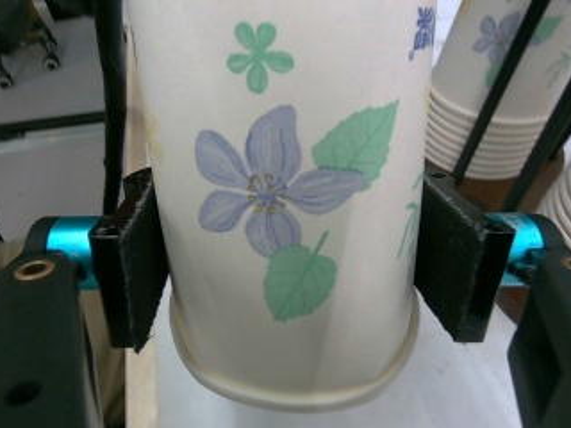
The spot at [370, 238] or the spot at [448, 125], farther from camera?
the spot at [448, 125]
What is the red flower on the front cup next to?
The large flower is purple, beside green leaves.
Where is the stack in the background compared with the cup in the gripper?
The stack is behind the held cup, to its right.
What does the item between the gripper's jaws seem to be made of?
Paper, it seems.
